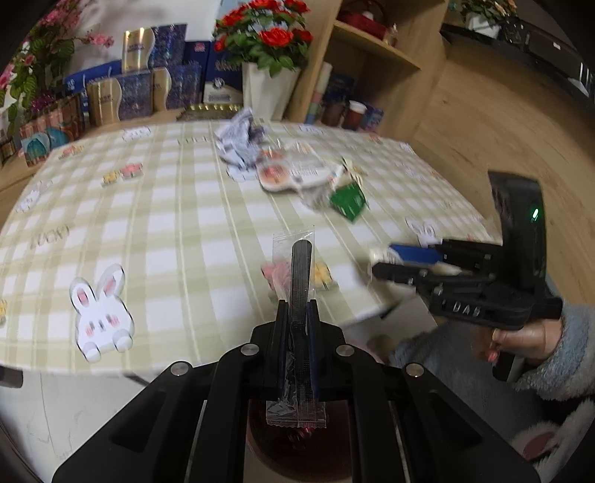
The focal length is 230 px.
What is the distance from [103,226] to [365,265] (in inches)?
13.50

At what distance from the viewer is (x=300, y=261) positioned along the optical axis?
0.143 m

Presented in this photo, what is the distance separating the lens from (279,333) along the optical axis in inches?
3.69

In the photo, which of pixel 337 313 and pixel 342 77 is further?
pixel 342 77

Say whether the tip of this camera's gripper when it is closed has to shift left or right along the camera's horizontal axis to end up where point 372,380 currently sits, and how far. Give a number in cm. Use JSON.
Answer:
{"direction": "right", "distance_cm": 2.5}

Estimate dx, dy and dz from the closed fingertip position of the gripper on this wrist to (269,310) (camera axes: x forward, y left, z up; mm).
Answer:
(79, 24, -25)

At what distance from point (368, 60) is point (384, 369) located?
1191 mm

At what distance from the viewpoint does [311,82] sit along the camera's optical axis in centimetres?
53.8

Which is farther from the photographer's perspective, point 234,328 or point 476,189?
point 476,189

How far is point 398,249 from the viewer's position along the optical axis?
8.65 inches

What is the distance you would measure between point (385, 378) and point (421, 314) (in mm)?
979

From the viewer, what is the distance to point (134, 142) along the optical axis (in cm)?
36.3

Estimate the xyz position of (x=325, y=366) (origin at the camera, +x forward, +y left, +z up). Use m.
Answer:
(0.074, -0.011, -0.043)

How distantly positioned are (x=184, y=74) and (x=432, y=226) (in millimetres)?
837

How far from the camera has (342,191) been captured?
1.062ft

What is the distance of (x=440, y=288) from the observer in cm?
13.6

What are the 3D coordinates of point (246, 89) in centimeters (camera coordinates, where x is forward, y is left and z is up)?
(55.5, 14.6, 47.0)

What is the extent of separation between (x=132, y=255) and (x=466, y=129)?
1008 mm

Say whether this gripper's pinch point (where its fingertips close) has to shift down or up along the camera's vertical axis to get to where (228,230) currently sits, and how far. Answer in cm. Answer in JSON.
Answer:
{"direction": "up", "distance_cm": 5.5}

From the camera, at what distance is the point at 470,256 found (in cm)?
17.6

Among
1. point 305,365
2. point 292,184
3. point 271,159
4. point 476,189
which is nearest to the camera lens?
point 305,365

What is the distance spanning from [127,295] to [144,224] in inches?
3.92

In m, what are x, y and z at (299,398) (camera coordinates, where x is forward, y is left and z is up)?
(0.090, -0.002, -0.071)

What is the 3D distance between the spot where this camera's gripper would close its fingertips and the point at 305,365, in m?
0.038

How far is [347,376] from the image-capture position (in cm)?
7.0

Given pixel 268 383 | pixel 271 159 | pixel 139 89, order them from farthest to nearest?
pixel 139 89 > pixel 271 159 > pixel 268 383

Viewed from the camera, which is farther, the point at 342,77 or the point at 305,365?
the point at 342,77
